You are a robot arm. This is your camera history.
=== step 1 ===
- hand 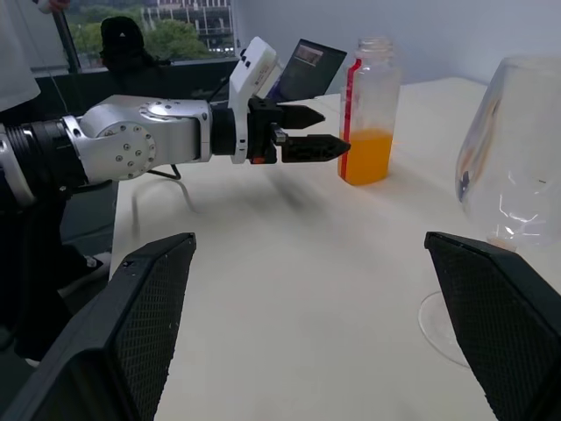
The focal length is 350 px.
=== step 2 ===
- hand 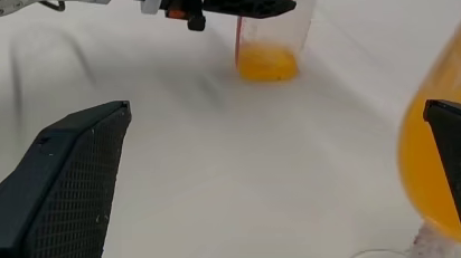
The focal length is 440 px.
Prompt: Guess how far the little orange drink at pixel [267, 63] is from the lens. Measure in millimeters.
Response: 395 mm.

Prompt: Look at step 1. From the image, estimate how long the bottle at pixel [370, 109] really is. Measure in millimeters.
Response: 168 mm.

